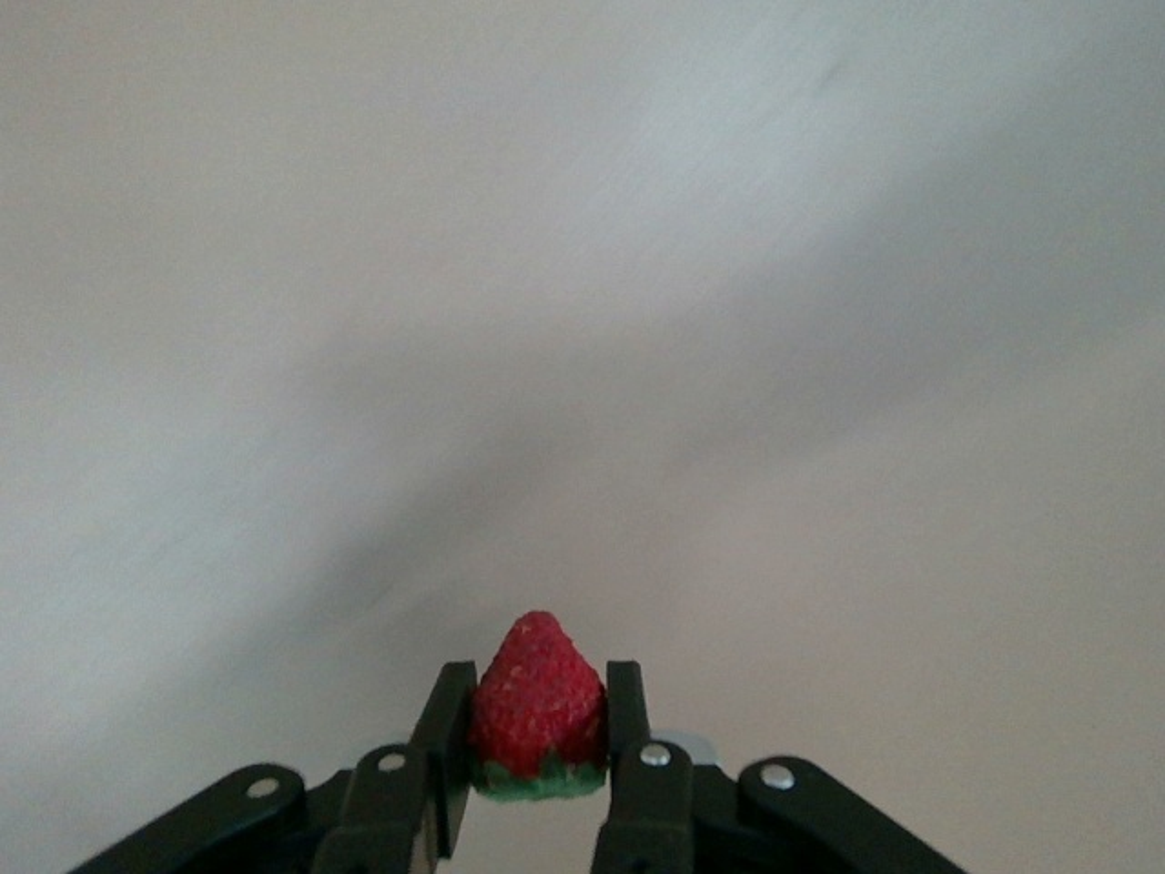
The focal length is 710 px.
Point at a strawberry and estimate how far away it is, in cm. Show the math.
Position in the image: (539, 700)
Edge pixels: (536, 612), (536, 796)
Size in the image = 796 − 612 = 184 px
True size ≈ 3.7 cm
Distance = focal length × true size / size in the image = 710 × 3.7 / 184 = 14.3 cm
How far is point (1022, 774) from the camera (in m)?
0.282
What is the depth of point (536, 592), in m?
0.265
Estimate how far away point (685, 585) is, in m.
0.265
